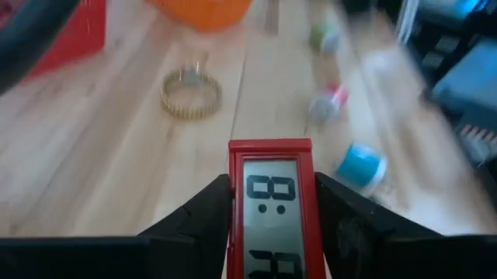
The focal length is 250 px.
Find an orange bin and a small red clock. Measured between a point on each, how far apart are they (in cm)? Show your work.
Orange bin: pixel (210, 15), depth ≈ 30.4 cm
Small red clock: pixel (275, 247), depth ≈ 8.5 cm
Offset across the image ≈ 19.9 cm
Depth offset = 30.4 − 8.5 = 21.9 cm
Total distance = √(offset across the image² + depth offset²) = √(19.9² + 21.9²) = 29.6 cm
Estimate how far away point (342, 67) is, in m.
0.36
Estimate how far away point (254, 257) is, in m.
0.08
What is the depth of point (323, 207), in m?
0.09
